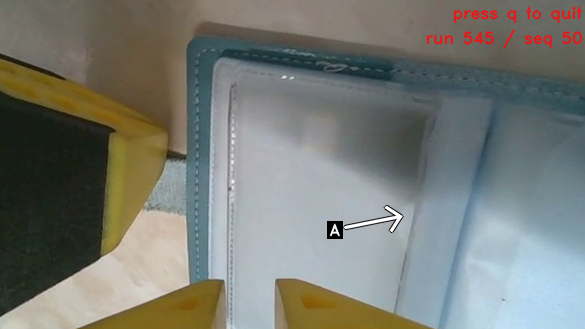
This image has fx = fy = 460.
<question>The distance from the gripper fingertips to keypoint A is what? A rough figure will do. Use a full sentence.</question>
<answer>The straight-line distance between the gripper tips and keypoint A is 2 in.</answer>
